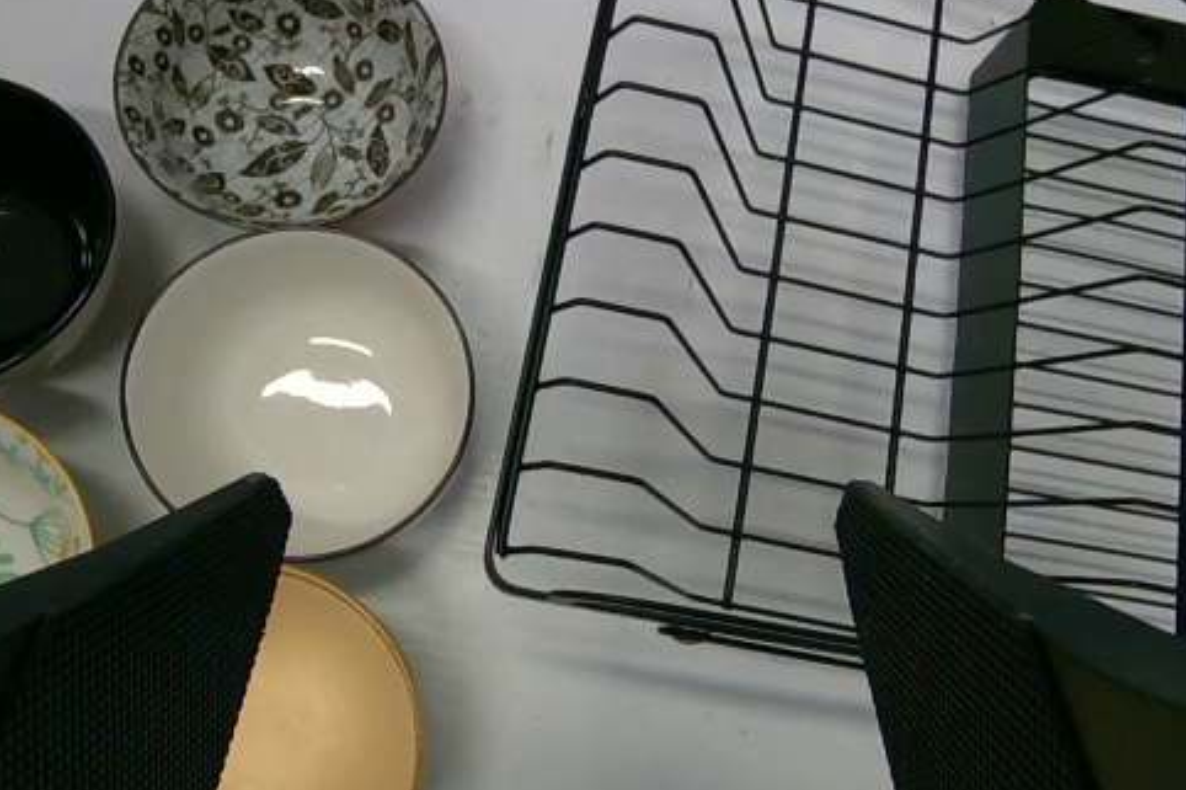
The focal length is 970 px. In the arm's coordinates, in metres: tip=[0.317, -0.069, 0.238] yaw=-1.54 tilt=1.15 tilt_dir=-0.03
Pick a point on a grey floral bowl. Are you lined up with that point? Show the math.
Grey floral bowl: at (281, 70)
Going straight down, the gripper lands at: (516, 555)
Gap right in the picture ≈ -0.098 m
Gap up in the picture ≈ 0.204 m
Picture right, in the arm's axes = (cos(yaw), sin(yaw)) = (cos(-1.54), sin(-1.54)) = (0.031, -1.000)
Picture up, in the arm's axes = (-sin(yaw), cos(yaw)) = (1.000, 0.031)
Move = gap right × picture right + gap up × picture up = -0.098 × (0.031, -1.000) + 0.204 × (1.000, 0.031) = (0.201, 0.104) m
Goal = tip + move = (0.317, -0.069) + (0.201, 0.104) = (0.518, 0.035) m
Length of the move = √(0.201² + 0.104²) = 0.226 m
Lined up (within 0.02 m)? 0.226 ≥ 0.02, so no
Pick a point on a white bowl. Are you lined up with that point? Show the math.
White bowl: at (301, 358)
Going straight down, the gripper lands at: (516, 555)
Gap right in the picture ≈ -0.078 m
Gap up in the picture ≈ 0.080 m
Picture right, in the arm's axes = (cos(yaw), sin(yaw)) = (cos(-1.54), sin(-1.54)) = (0.031, -1.000)
Picture up, in the arm's axes = (-sin(yaw), cos(yaw)) = (1.000, 0.031)
Move = gap right × picture right + gap up × picture up = -0.078 × (0.031, -1.000) + 0.080 × (1.000, 0.031) = (0.078, 0.080) m
Goal = tip + move = (0.317, -0.069) + (0.078, 0.080) = (0.395, 0.011) m
Length of the move = √(0.078² + 0.080²) = 0.112 m
Lined up (within 0.02 m)? 0.112 ≥ 0.02, so no
